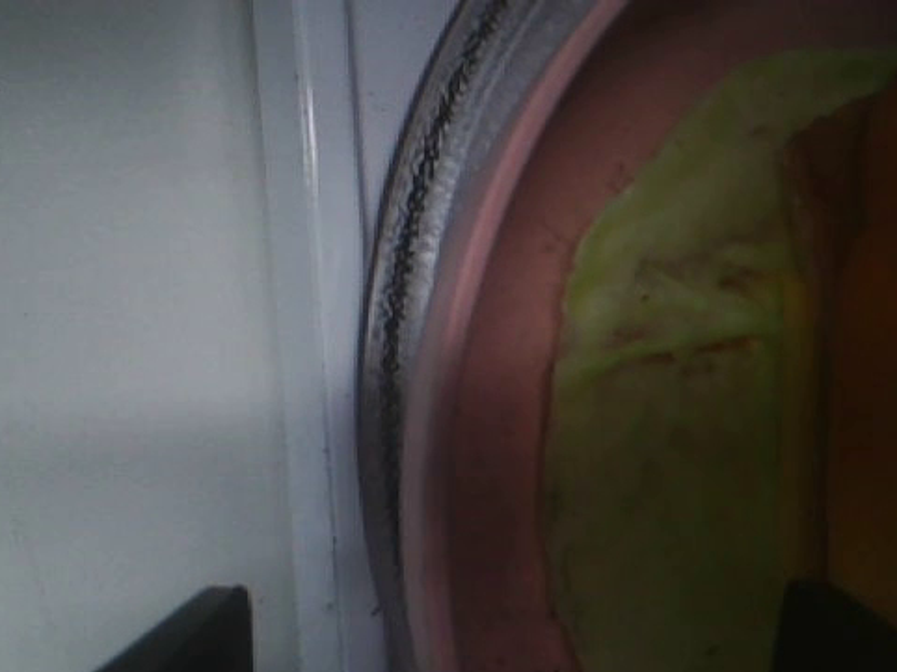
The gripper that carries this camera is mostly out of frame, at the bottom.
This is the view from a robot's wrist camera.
To center on the sandwich, the arm must translate right.
The straight-line distance between the gripper tips and the round pink plate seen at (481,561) is 0.03 m.
To be level with the sandwich, the gripper must still advance 0.04 m.
